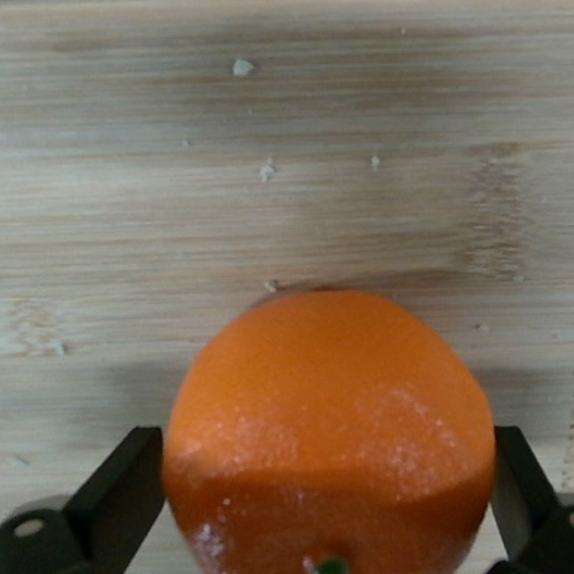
The off-center distance of the wooden cutting board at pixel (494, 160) from the gripper centerline is 4.2 cm right.
The lateral shift required before the jaws line up with the orange is 0.4 cm right.
As shown by the wrist cam, the gripper reaches the wooden cutting board in aim by moving up.
